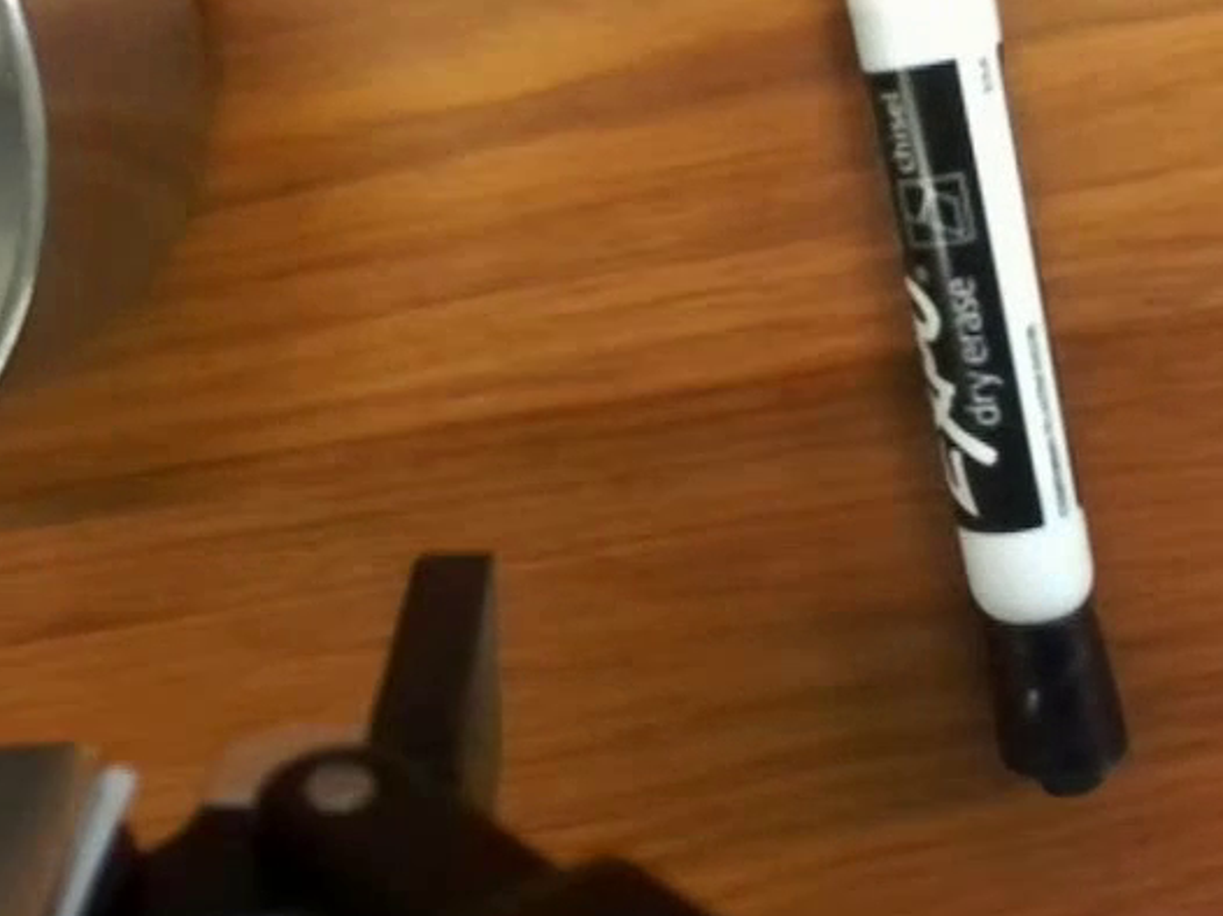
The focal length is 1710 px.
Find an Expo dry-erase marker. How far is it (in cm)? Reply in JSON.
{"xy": [970, 326], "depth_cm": 22.2}
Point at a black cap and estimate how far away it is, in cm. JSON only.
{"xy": [1056, 707], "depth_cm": 23.8}
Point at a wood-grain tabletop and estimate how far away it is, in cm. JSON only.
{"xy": [577, 154], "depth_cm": 23.8}
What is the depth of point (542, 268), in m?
0.24
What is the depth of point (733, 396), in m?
0.25
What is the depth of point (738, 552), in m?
0.25
